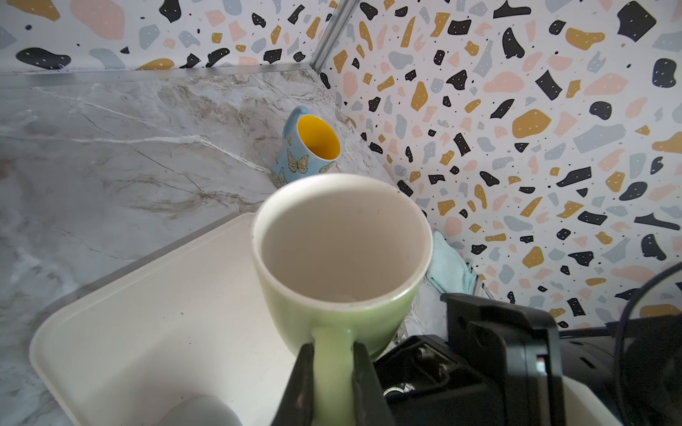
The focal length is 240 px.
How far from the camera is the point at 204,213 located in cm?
34.9

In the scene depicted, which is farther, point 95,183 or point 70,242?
point 95,183

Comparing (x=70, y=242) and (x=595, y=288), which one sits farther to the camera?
(x=595, y=288)

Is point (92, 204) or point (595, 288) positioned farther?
point (595, 288)

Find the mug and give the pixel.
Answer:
(341, 250)

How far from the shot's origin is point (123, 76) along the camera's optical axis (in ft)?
1.209

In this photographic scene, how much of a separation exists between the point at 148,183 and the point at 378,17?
2.048 feet

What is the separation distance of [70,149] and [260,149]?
246 millimetres

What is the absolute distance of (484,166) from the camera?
62.1 centimetres

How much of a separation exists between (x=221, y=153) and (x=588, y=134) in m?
0.733

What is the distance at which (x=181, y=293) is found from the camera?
293mm

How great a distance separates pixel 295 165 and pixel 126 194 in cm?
22.3

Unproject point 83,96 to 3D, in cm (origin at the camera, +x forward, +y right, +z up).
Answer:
(32.0, -33.9, 15.7)

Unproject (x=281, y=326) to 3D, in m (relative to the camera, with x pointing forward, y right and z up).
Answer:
(0.099, -0.023, -0.041)

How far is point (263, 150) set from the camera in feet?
1.497

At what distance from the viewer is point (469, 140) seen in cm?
61.4

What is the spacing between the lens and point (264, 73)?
21.50 inches

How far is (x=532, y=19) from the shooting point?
0.475 meters
